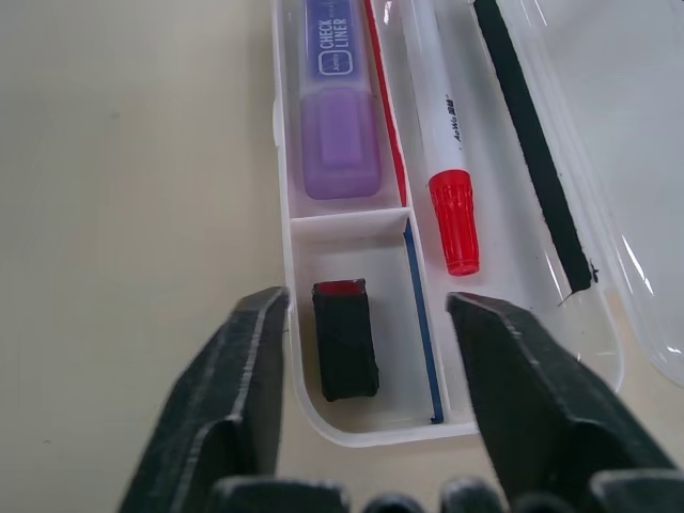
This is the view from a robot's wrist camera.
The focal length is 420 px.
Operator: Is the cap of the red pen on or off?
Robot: On
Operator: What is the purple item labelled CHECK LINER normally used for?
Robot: It is normally used to highlight or mark text on paper.
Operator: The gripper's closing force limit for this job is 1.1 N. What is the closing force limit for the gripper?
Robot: 1.1 N
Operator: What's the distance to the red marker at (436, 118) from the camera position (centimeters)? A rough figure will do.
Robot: 14
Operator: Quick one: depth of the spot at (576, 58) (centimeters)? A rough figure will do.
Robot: 14
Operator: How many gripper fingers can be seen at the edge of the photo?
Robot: There are two gripper fingers.
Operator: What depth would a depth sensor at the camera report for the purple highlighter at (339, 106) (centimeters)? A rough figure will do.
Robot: 14
